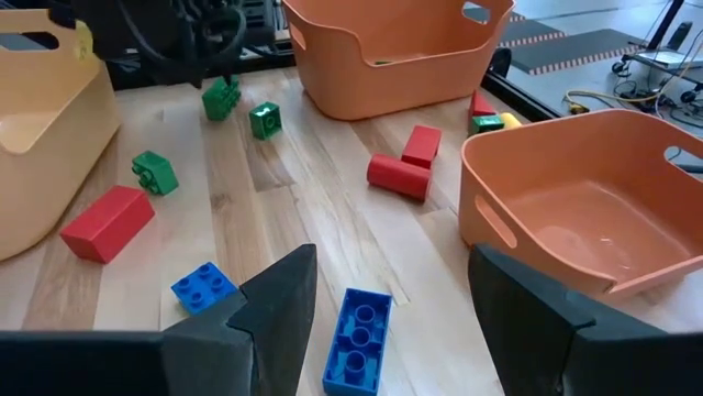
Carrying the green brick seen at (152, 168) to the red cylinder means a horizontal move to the right in the frame.
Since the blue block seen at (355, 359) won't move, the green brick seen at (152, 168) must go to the right in the image to meet it.
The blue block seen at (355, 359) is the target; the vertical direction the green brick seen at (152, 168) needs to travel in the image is down.
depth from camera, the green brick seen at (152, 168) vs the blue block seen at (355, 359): farther
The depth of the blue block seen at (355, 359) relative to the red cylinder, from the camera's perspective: closer.
